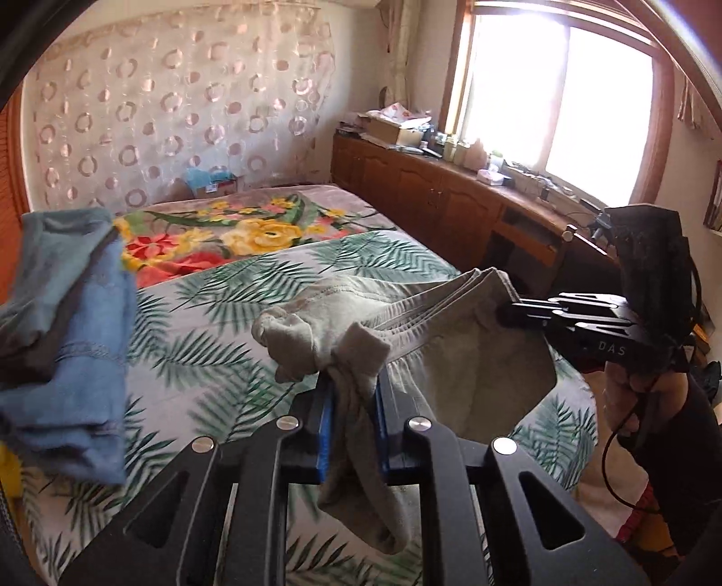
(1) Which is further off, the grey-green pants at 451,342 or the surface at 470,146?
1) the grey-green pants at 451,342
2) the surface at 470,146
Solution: 2) the surface at 470,146
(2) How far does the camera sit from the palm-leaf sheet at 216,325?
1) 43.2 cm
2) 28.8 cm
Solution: 2) 28.8 cm
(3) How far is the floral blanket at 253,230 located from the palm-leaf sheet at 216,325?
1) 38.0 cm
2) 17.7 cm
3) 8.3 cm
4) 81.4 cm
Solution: 4) 81.4 cm
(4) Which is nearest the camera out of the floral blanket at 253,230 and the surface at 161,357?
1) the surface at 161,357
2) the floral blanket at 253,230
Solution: 1) the surface at 161,357
